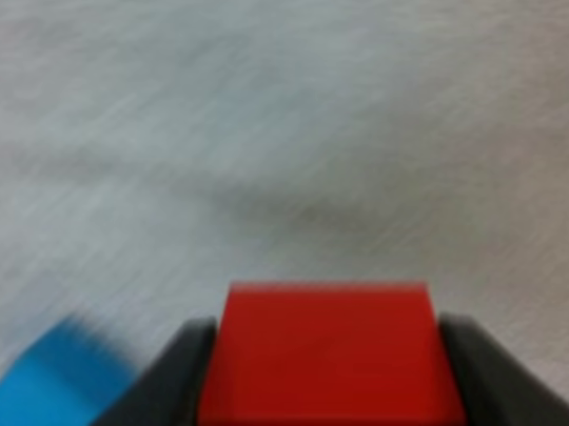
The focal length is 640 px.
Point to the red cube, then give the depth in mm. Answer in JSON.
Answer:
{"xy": [329, 369], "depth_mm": 108}

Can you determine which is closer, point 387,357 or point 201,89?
point 387,357

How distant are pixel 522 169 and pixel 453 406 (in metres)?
0.16

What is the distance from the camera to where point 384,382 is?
106 mm

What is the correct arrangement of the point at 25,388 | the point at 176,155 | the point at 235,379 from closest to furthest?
the point at 235,379 < the point at 25,388 < the point at 176,155

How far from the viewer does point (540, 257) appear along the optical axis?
0.798ft

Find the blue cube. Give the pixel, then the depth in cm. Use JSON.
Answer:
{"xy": [43, 391], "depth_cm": 21.9}

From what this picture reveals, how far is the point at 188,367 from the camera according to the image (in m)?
0.10

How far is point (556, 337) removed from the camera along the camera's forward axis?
24.8 cm

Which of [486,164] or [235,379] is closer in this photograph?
[235,379]

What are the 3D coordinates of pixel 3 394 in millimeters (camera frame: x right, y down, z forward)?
(-95, 62, 219)

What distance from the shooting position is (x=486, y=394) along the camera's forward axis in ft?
0.30

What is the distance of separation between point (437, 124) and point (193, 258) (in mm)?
104

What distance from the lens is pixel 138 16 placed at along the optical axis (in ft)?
0.76

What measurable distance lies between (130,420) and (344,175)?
0.16 meters

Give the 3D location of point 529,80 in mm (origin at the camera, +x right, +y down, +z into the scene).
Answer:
(89, -48, 234)

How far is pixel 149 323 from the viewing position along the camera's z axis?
24.9 centimetres

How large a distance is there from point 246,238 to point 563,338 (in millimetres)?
128

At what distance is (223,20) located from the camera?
231mm
